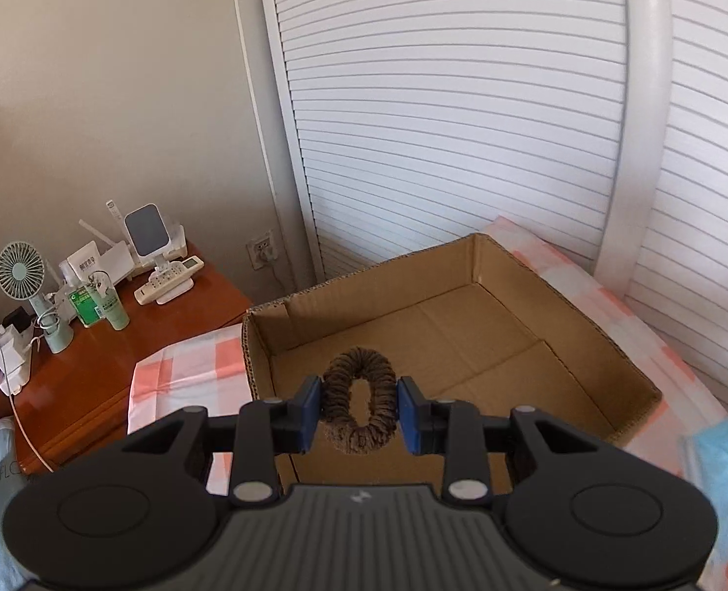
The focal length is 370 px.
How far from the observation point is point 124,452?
0.063m

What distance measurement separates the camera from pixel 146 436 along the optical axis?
0.074 metres

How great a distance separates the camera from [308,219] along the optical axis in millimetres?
991

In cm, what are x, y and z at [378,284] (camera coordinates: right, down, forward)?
(1.5, -1.1, 35.7)

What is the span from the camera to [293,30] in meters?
0.631

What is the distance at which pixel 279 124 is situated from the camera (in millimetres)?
835

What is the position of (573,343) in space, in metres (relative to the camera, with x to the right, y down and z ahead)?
(0.176, 0.040, 0.271)

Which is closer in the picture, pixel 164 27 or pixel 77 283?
pixel 77 283

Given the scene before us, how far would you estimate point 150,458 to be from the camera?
63 millimetres

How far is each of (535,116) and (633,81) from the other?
6.37 inches

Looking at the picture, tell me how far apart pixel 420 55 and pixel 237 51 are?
484 mm

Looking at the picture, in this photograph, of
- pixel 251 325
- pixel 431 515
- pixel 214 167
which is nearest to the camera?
pixel 431 515

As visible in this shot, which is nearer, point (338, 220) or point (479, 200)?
point (479, 200)

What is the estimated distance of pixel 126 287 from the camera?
608 millimetres

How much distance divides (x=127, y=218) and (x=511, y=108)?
61.7 cm

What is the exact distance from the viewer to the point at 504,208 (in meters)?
0.523

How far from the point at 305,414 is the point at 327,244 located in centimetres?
90.1

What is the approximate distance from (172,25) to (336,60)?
0.390 metres

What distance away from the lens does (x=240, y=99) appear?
2.479ft

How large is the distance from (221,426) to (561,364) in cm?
29.5

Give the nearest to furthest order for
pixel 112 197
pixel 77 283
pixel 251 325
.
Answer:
1. pixel 251 325
2. pixel 77 283
3. pixel 112 197

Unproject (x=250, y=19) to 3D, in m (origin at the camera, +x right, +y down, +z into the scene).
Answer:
(-0.264, -0.648, 0.646)

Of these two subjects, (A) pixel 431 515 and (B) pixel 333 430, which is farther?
(B) pixel 333 430
